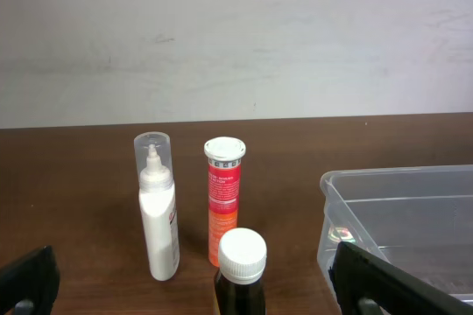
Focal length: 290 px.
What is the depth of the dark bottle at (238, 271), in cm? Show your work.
Physical size ≈ 2.8 cm
Endpoints: (217, 271), (262, 272)
Apparent size = √((262 − 217)² + (272 − 271)²) = 45 px
Depth = focal length × physical size ÷ apparent size = 290 × 2.8 ÷ 45 = 18.0 cm
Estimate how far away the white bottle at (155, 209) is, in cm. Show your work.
Physical size ≈ 3.0 cm
Endpoints: (141, 210), (176, 208)
Apparent size = √((176 − 141)² + (210 − 208)²) = 35 px
Depth = focal length × physical size ÷ apparent size = 290 × 3.0 ÷ 35 = 24.9 cm
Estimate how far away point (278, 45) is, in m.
0.553
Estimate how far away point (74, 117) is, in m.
0.616
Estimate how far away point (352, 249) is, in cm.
8.5
